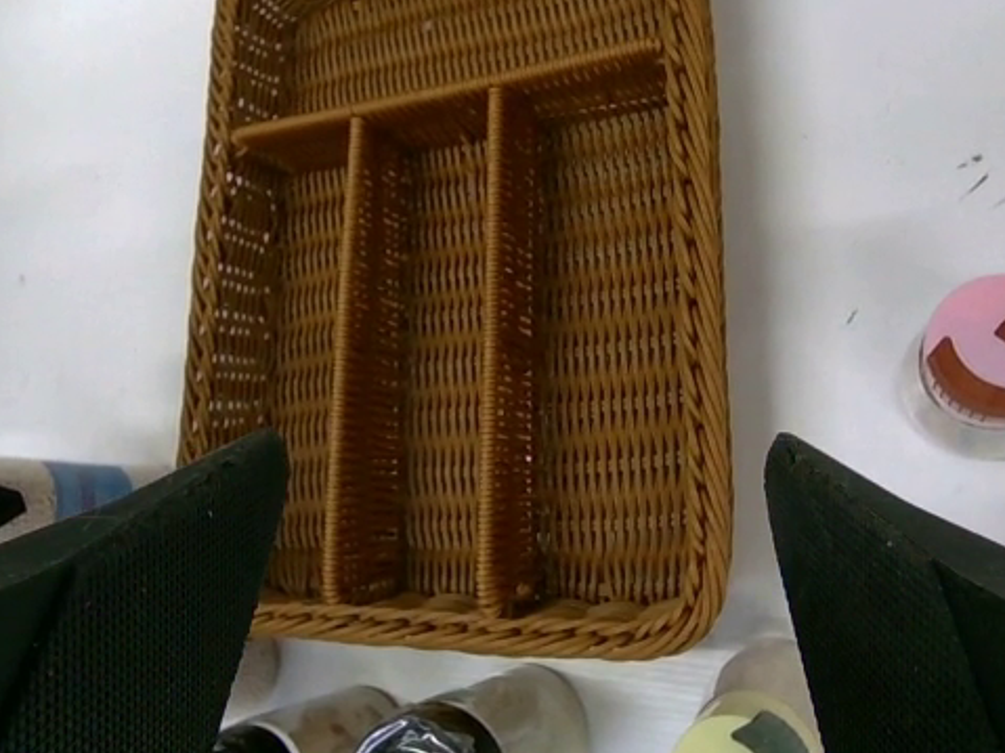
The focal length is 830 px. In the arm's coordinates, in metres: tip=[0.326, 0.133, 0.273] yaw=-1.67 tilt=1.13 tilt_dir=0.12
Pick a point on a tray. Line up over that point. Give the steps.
Tray: at (460, 269)
Going straight down, the gripper lands at: (778, 493)
Gap right in the image ≈ -0.165 m
Gap up in the image ≈ 0.123 m
Image right, in the arm's axes = (cos(yaw), sin(yaw)) = (cos(-1.67), sin(-1.67)) = (-0.099, -0.995)
Image up, in the arm's axes = (-sin(yaw), cos(yaw)) = (0.995, -0.099)
Move = gap right × image right + gap up × image up = -0.165 × (-0.099, -0.995) + 0.123 × (0.995, -0.099) = (0.139, 0.152) m
New position = tip + move = (0.326, 0.133) + (0.139, 0.152) = (0.465, 0.285) m
Length of the move = √(0.139² + 0.152²) = 0.206 m
Lined up to begin with (within 0.02 m)? 0.206 ≥ 0.02, so no
